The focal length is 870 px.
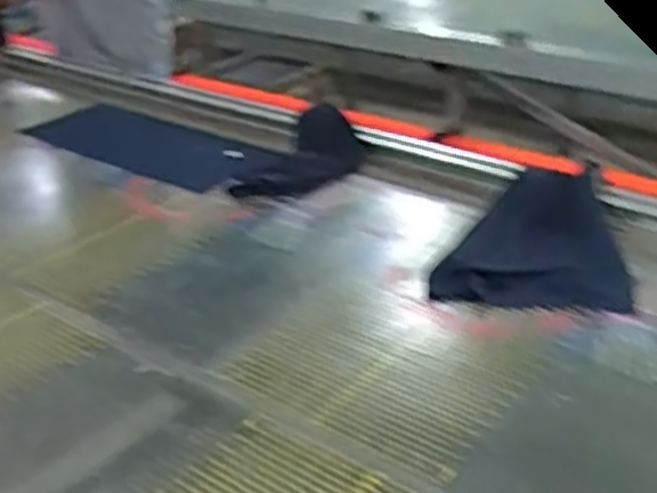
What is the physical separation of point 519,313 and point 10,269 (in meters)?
0.67

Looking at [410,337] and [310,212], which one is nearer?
[410,337]

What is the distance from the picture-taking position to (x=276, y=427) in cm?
84.1

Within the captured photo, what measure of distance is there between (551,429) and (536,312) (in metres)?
0.23

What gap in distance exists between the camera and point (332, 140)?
58.81 inches

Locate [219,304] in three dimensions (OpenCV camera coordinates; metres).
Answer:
(-0.137, 0.072, 1.080)

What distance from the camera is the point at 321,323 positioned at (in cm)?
112.6

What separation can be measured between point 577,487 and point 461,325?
276 millimetres

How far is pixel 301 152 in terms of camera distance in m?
1.48

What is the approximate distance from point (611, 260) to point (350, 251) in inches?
14.52

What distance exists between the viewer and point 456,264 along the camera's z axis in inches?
45.73

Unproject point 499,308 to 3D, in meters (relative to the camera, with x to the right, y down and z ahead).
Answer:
(0.202, 0.074, 1.041)

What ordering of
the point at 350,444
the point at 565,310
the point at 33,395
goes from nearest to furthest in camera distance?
the point at 350,444 < the point at 33,395 < the point at 565,310

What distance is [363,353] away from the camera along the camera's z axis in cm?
95.4

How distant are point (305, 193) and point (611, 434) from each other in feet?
2.26

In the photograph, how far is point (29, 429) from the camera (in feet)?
2.79

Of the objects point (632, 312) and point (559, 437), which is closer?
point (559, 437)

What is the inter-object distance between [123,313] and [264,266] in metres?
0.19

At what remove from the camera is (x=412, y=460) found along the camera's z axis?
2.645 ft

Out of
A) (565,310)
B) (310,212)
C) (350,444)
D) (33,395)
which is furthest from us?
(310,212)

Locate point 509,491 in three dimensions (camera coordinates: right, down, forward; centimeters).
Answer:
(15.9, 21.5, 77.1)

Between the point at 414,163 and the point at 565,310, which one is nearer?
the point at 565,310

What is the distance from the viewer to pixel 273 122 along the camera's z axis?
7.769ft
